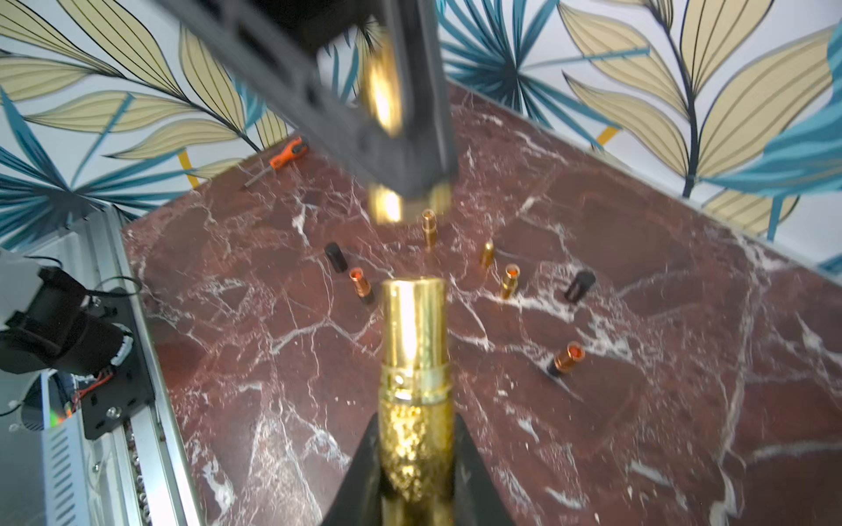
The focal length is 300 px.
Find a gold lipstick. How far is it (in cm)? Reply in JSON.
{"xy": [416, 421], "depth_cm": 7.0}
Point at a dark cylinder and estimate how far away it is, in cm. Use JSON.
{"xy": [334, 254], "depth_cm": 40.7}
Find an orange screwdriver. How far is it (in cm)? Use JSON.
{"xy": [296, 148], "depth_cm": 58.0}
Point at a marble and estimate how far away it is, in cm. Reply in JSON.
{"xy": [688, 428], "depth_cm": 30.3}
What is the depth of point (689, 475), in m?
0.284
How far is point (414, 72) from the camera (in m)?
0.066
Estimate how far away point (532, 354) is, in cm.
35.5
